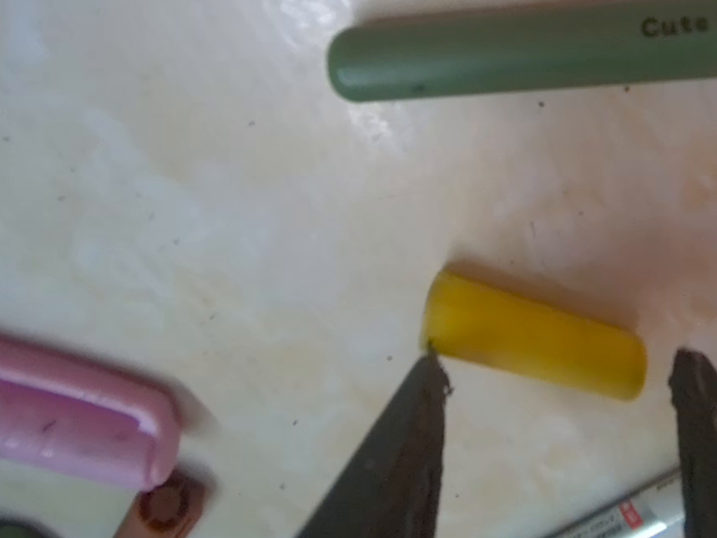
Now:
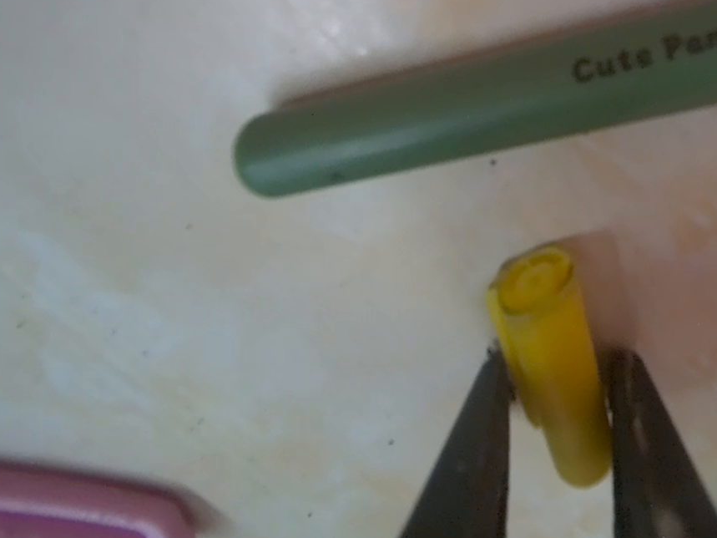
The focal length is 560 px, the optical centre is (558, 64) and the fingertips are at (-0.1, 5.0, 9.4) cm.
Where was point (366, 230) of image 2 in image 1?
[415, 149]
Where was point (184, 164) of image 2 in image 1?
[260, 65]
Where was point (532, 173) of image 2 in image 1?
[572, 118]
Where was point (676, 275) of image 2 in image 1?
[677, 230]
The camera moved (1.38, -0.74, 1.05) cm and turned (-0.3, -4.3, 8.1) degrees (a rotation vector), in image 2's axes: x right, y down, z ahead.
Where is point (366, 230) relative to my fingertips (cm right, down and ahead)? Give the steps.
Match in image 1: (415, 149)
Lens distortion: small
Without the rotation = (415, 149) rotated by (0.3, 4.3, -8.1) degrees = (472, 161)
Shift in x = 472 - 366 = 106 px
Pixels from centre = 472 - 558 = -86 px
Depth = (focal length · move right - pixels from centre · move ahead) / shift = (560 · 1.38 - (-86) · 1.05) / 106 = (772.8 - (-90.3)) / 106 = 863.1 / 106 = 8.1 cm
Right of the camera = (x - centre x) · depth / focal length = (366 - 558) · 8.1 / 560 = -2.8 cm
Down from the camera = (y - centre y) · depth / focal length = (230 - 64) · 8.1 / 560 = 2.4 cm
Offset = (right, down, depth) - fingertips = (-2.8, 2.4, 8.1) - (-0.1, 5.0, 9.4) = (-2.7, -2.6, -1.3) cm
Between the fingers? no
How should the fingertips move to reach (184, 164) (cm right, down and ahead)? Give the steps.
Match in image 1: (260, 65)
Lens distortion: small
Without the rotation = (260, 65) rotated by (0.3, 4.3, -8.1) degrees = (315, 100)
Shift in x = 315 - 184 = 131 px
Pixels from centre = 315 - 558 = -243 px
Depth = (focal length · move right - pixels from centre · move ahead) / shift = (560 · 1.38 - (-243) · 1.05) / 131 = (772.8 - (-255.15)) / 131 = 1027.95 / 131 = 7.8 cm
Right of the camera = (x - centre x) · depth / focal length = (184 - 558) · 7.8 / 560 = -5.2 cm
Down from the camera = (y - centre y) · depth / focal length = (164 - 64) · 7.8 / 560 = 1.4 cm
Offset = (right, down, depth) - fingertips = (-5.2, 1.4, 7.8) - (-0.1, 5.0, 9.4) = (-5.1, -3.6, -1.6) cm
Between the fingers? no
